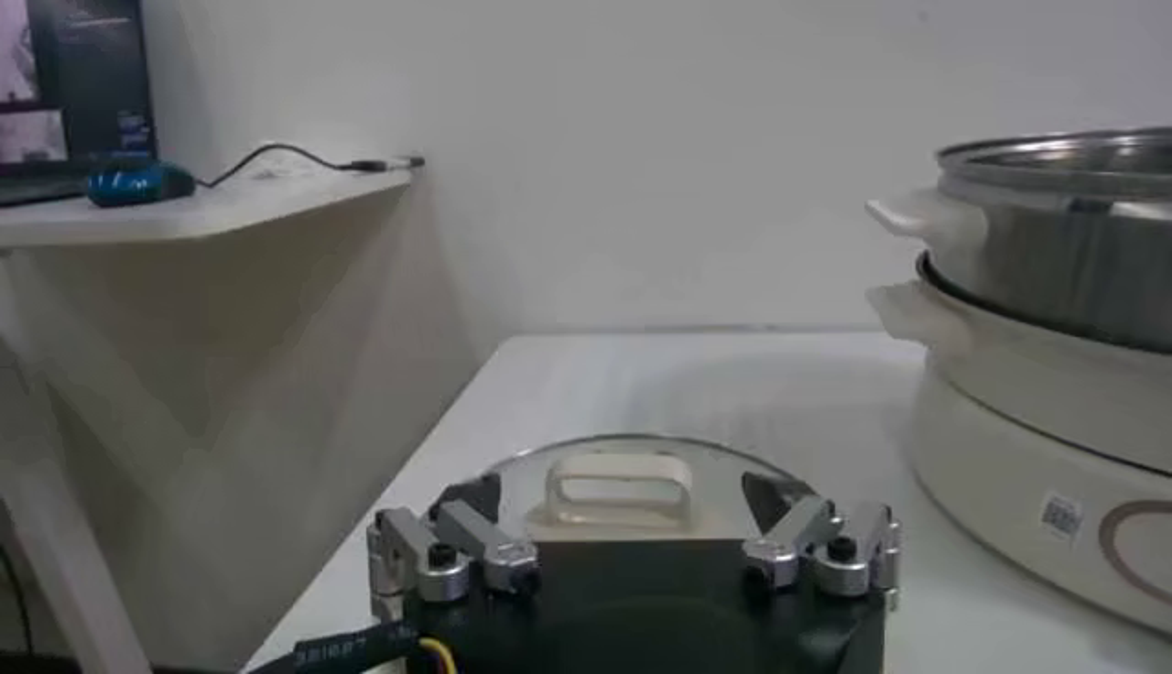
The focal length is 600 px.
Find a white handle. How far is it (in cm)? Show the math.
Position in the image: (925, 217)
Edge pixels: (885, 200), (983, 241)
Apparent size = √((983 − 885)² + (241 − 200)²) = 106 px
Real size ≈ 6.2 cm
Depth = focal length × real size / apparent size = 600 × 6.2 / 106 = 35.1 cm
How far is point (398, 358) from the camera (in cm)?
80.3
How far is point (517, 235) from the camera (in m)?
0.720
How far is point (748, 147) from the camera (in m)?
0.646
